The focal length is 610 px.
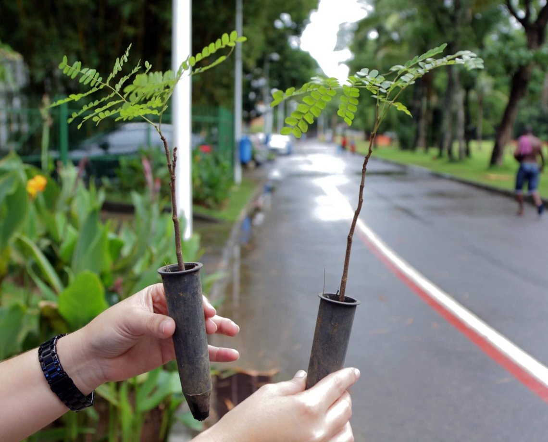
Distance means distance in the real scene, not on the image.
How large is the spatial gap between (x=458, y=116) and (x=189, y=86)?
2418 centimetres

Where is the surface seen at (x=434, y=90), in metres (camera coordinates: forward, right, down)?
(45.69, 11.94, -9.76)

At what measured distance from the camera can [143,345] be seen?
1.42 metres

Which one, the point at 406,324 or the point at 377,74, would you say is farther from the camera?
the point at 406,324

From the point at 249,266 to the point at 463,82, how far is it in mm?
27674

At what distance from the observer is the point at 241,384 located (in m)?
4.07

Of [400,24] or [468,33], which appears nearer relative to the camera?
[468,33]

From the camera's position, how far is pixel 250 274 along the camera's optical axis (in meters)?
7.44

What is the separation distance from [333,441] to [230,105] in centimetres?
2212

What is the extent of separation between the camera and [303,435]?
1048 mm

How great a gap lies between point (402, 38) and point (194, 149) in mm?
29032

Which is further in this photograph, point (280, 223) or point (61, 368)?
point (280, 223)

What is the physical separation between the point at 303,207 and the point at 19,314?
39.2ft

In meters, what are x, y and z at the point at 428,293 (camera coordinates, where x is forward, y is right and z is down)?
(6.57, 1.65, 0.77)

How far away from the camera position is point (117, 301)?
3.23m

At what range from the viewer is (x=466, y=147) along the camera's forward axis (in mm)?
34500

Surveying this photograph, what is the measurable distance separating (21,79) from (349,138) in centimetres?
4534

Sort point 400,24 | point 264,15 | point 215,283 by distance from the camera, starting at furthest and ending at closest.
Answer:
point 400,24 → point 264,15 → point 215,283

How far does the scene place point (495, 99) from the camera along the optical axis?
55.9m

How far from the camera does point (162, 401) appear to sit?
10.3ft

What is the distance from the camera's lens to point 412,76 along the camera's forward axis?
3.47 feet

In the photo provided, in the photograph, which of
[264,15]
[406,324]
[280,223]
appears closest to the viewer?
[406,324]

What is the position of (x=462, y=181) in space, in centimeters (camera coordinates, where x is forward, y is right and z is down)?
(2145, 658, -139)
